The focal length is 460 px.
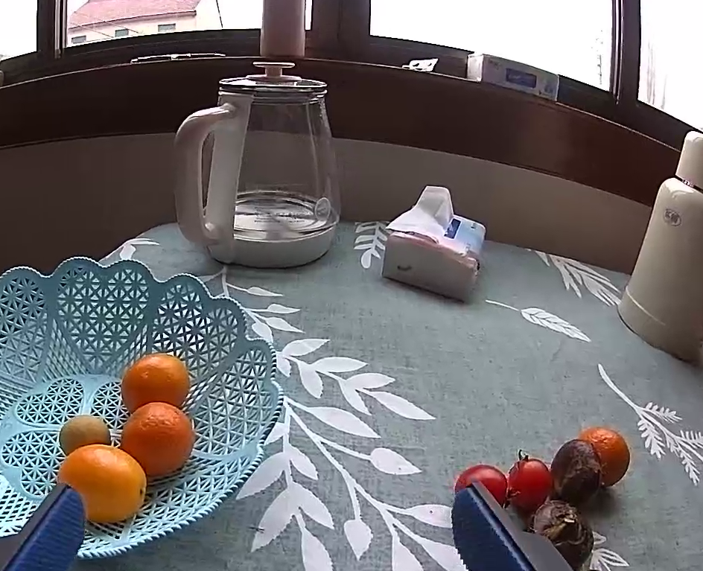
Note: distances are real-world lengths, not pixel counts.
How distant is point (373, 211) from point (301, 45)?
0.273m

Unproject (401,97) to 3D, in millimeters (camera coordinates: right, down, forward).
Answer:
(81, -273, 624)

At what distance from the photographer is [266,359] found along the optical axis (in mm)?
241

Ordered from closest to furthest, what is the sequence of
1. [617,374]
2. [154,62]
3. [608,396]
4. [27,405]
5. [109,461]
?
[109,461] → [27,405] → [608,396] → [617,374] → [154,62]

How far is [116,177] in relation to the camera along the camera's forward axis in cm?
64.4

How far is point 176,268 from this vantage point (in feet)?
1.382

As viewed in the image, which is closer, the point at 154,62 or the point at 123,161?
the point at 154,62

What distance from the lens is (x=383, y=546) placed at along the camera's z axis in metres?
0.194

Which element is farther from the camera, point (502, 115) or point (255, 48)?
point (255, 48)

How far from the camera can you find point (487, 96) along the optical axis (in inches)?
24.41

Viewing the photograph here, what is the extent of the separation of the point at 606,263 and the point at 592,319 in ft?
1.019

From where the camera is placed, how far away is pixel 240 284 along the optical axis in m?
0.410

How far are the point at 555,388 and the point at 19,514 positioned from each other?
0.369m

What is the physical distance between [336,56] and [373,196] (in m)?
0.275

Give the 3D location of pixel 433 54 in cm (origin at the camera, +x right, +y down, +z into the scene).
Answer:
(15.8, -40.6, 72.7)

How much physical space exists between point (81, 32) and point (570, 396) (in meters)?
0.968

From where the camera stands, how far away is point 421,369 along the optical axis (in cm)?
33.0

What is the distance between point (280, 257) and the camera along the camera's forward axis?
1.509 ft

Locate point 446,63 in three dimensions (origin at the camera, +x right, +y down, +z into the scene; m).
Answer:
(0.169, -0.370, 0.690)

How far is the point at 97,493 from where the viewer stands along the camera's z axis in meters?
0.159

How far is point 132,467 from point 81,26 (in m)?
0.891

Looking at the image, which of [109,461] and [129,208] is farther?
[129,208]

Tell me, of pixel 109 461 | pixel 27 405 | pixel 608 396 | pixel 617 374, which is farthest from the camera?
pixel 617 374
